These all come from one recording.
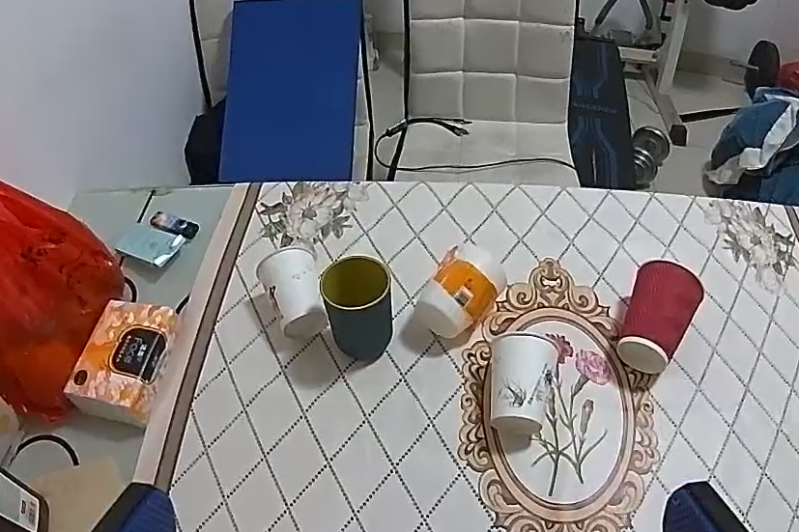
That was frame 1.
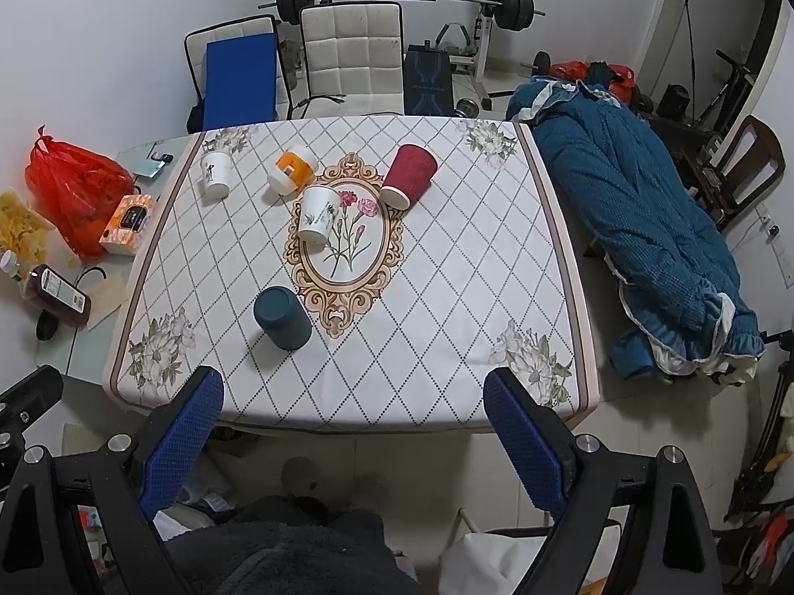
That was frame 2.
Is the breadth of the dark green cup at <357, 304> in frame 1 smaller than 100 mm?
Yes.
